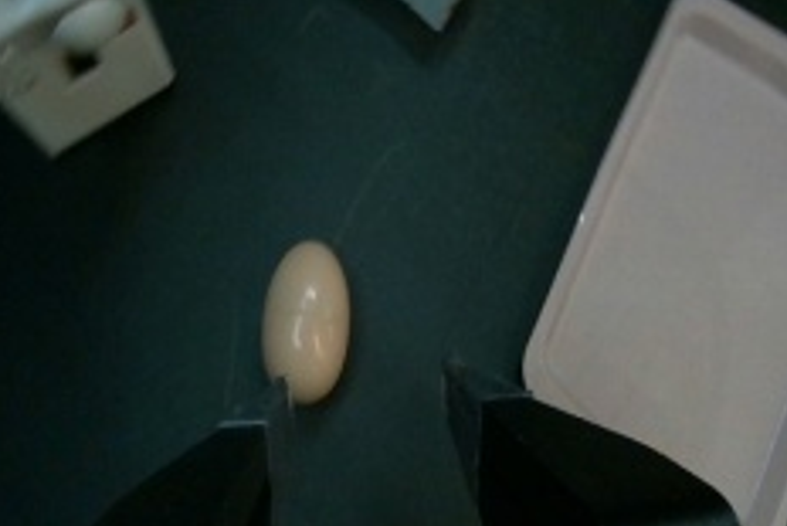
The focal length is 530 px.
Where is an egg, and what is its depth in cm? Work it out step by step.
Pixel: (310, 317)
Edge pixels: (262, 324), (351, 324)
Apparent size = 351 - 262 = 89 px
Physical size ≈ 4.2 cm
Distance = focal length * physical size / apparent size = 530 * 4.2 / 89 = 25.0 cm
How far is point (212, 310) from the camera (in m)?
0.275
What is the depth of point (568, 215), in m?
0.281
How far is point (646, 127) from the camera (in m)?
0.287
